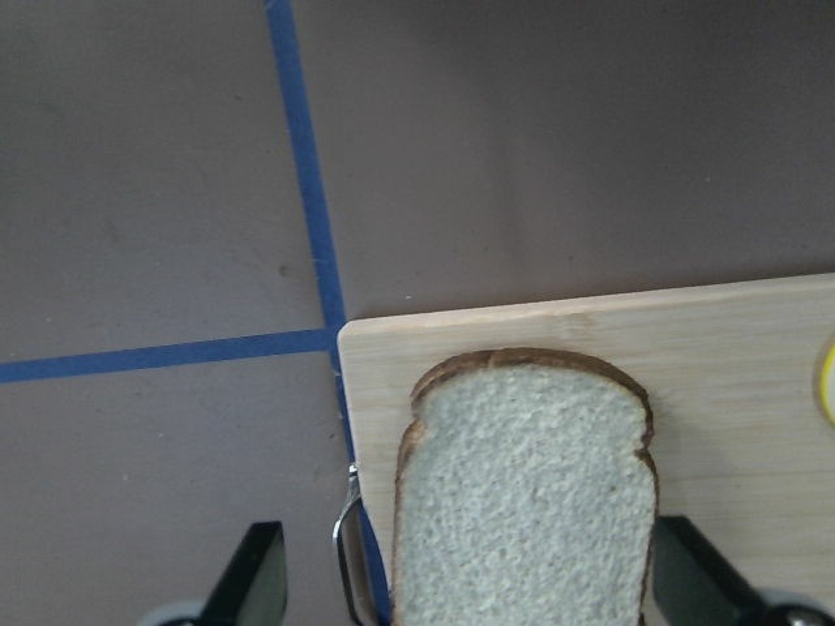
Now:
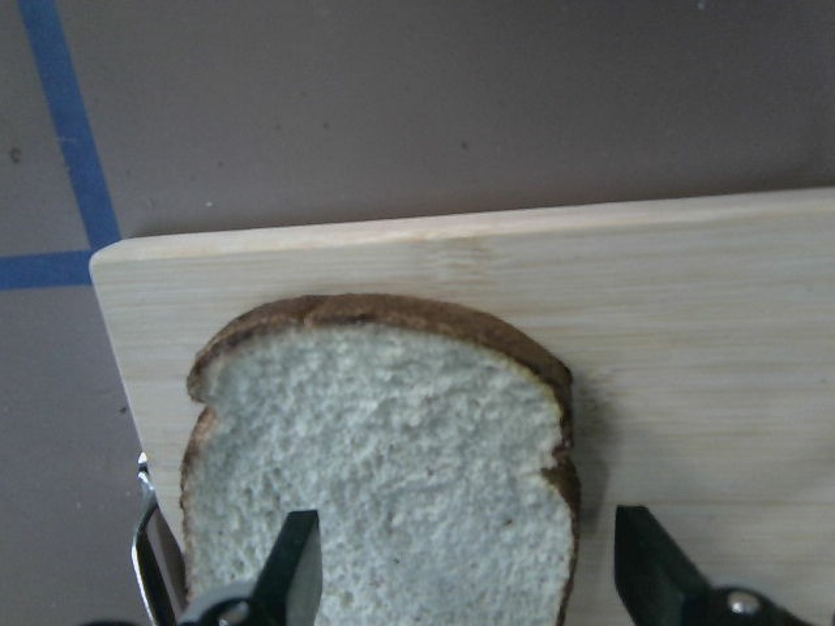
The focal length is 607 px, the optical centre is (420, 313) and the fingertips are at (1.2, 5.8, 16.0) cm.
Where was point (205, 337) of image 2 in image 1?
[412, 379]
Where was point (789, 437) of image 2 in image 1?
[782, 429]
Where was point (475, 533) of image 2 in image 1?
[591, 498]
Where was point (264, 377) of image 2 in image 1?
[459, 401]
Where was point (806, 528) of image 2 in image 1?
[799, 490]
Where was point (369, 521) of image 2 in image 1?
[521, 494]
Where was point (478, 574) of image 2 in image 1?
[593, 527]
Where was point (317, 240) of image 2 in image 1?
[486, 317]
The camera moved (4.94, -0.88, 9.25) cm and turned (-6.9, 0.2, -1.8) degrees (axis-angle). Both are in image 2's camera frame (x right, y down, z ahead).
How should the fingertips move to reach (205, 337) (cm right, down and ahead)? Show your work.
Match in image 1: (412, 379)
Lens distortion: small
Corrected for the turn = (412, 379) rotated by (6.9, -0.2, 1.8) degrees = (409, 305)
Disparity in x = 409 − 205 = 204 px
Pixels from centre = 409 − 420 = -11 px
Depth = (focal length × move right − pixels from centre × move ahead) ÷ disparity = (607 × 4.94 − (-11) × 9.25) ÷ 204 = (2998.58 − (-101.75)) ÷ 204 = 3100.33 ÷ 204 = 15.2 cm
Right of the camera = (x − centre x) × depth ÷ focal length = (205 − 420) × 15.2 ÷ 607 = -5.4 cm
Down from the camera = (y − centre y) × depth ÷ focal length = (337 − 313) × 15.2 ÷ 607 = 0.6 cm
From the fingertips = (right, down, depth) − fingertips = (-5.4, 0.6, 15.2) − (1.2, 5.8, 16.0) = (-6.6, -5.2, -0.8) cm
Between the fingers? no
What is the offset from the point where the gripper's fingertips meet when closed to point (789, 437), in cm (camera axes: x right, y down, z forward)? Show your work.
Match in image 1: (782, 429)
Lens distortion: small
Corrected for the turn = (782, 429) rotated by (6.9, -0.2, 1.8) degrees = (771, 365)
Disparity in y = 365 − 437 = -72 px
Pixels from centre = 365 − 313 = 52 px
Depth = (focal length × move down − pixels from centre × move ahead) ÷ disparity = (607 × (-0.88) − 52 × 9.25) ÷ (-72) = (-534.16 − 481) ÷ (-72) = -1015.16 ÷ (-72) = 14.1 cm
Right of the camera = (x − centre x) × depth ÷ focal length = (789 − 420) × 14.1 ÷ 607 = 8.6 cm
Down from the camera = (y − centre y) × depth ÷ focal length = (437 − 313) × 14.1 ÷ 607 = 2.9 cm
From the fingertips = (right, down, depth) − fingertips = (8.6, 2.9, 14.1) − (1.2, 5.8, 16.0) = (7.4, -2.9, -1.9) cm
Between the fingers? no
